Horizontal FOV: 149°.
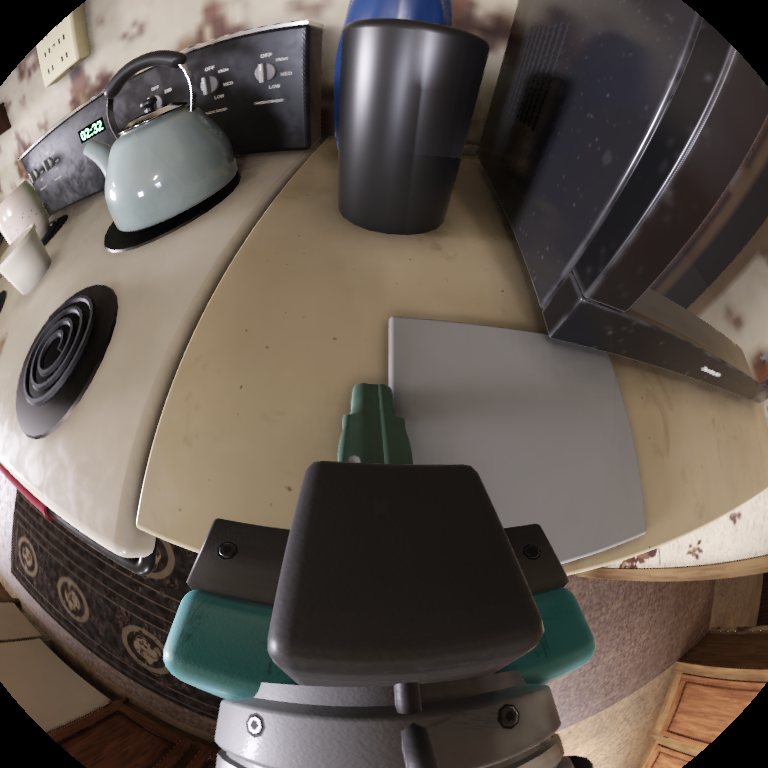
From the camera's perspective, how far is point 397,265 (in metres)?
0.234

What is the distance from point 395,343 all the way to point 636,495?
21.6 centimetres

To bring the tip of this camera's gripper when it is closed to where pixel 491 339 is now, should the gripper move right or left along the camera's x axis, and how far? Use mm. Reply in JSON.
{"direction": "right", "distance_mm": 84}

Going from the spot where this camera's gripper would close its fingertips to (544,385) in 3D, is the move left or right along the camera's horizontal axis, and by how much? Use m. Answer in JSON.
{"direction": "right", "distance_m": 0.120}

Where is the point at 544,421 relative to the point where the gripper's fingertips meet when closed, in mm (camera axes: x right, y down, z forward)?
(113, 17, 4)

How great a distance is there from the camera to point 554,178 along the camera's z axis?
0.172m

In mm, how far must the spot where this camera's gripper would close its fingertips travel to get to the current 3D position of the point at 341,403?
20

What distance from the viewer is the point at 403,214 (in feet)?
0.771

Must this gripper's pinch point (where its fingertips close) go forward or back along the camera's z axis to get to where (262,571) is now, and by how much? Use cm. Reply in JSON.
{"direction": "back", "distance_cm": 12.2}

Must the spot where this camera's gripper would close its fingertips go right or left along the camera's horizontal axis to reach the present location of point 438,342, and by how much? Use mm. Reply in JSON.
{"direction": "right", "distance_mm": 43}

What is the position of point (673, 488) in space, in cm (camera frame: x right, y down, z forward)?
(26.6, 9.6, 16.2)

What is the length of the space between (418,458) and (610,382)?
0.179 m

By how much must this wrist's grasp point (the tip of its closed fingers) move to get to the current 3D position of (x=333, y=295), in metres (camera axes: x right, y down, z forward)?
(-0.031, -0.074, 0.044)

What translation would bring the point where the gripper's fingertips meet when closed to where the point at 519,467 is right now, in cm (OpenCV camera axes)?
(8.8, 4.2, -1.1)

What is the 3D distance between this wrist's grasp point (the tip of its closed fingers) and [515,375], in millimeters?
99

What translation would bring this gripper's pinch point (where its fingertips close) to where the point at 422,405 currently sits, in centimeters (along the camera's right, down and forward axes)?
(2.9, 0.5, 0.1)

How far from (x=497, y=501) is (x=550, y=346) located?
0.128 metres

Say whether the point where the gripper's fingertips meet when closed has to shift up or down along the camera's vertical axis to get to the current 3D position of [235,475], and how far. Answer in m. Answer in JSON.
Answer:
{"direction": "down", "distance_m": 0.045}

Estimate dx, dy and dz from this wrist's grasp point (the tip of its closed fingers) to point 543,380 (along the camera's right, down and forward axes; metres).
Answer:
(0.120, -0.010, 0.018)

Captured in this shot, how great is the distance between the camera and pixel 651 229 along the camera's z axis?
9.5 centimetres
